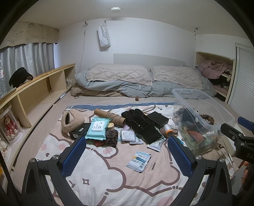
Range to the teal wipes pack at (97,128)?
45.9 cm
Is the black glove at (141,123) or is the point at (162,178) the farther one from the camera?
the black glove at (141,123)
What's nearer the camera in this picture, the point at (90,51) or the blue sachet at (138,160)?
the blue sachet at (138,160)
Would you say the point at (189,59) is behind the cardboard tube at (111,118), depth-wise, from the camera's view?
yes
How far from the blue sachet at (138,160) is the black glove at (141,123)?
21.4 cm
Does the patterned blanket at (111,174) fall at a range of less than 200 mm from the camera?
no
